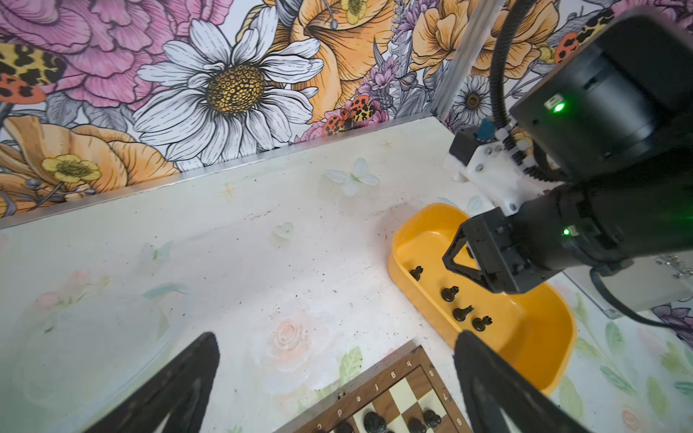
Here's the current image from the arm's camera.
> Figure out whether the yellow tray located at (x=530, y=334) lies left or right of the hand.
Right, that's it.
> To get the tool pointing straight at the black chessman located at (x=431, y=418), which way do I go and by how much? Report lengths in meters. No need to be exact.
About 0.11 m to the right and 0.24 m down.
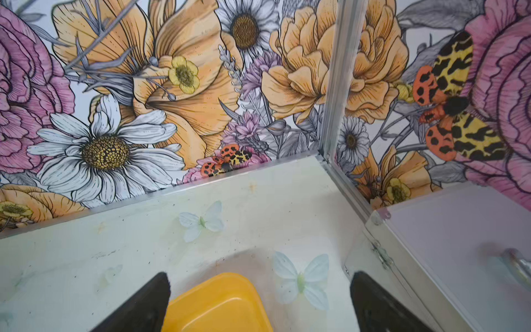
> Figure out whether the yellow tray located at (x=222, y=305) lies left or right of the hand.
Left, that's it.
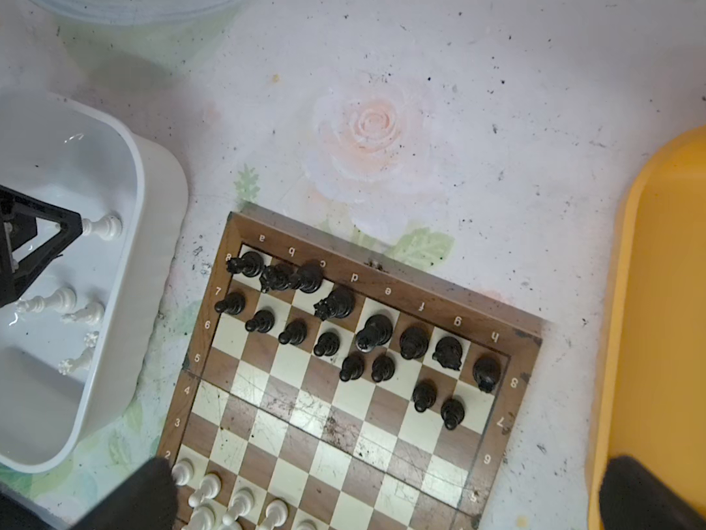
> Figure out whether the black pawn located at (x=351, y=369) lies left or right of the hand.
Left, that's it.
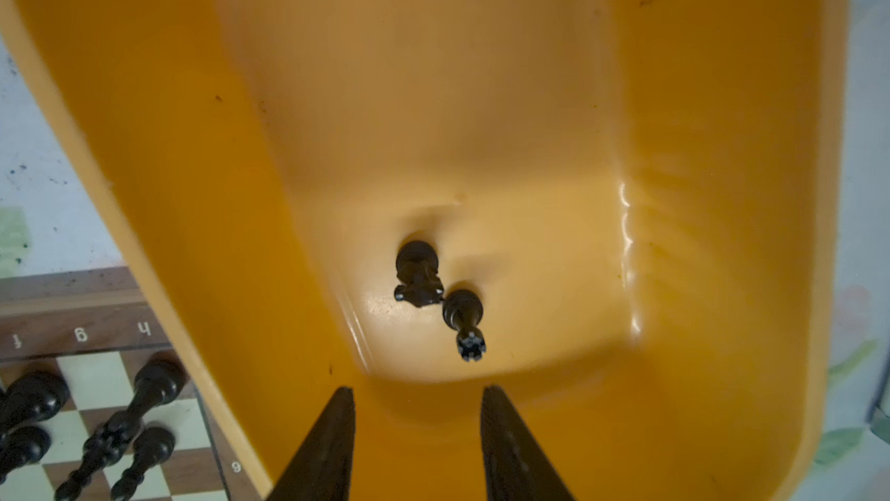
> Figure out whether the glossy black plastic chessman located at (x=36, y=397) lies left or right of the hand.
Left, that's it.
